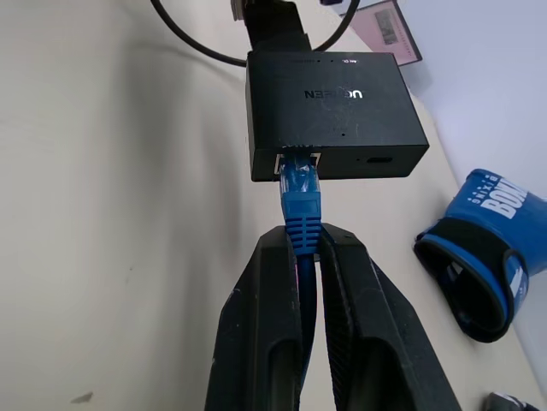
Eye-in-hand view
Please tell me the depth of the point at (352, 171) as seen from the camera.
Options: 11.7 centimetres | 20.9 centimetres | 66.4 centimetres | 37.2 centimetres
11.7 centimetres
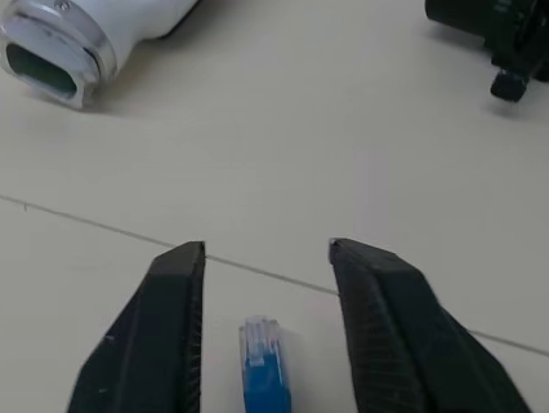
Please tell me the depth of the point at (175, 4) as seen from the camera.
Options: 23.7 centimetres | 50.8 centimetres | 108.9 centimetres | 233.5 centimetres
23.7 centimetres
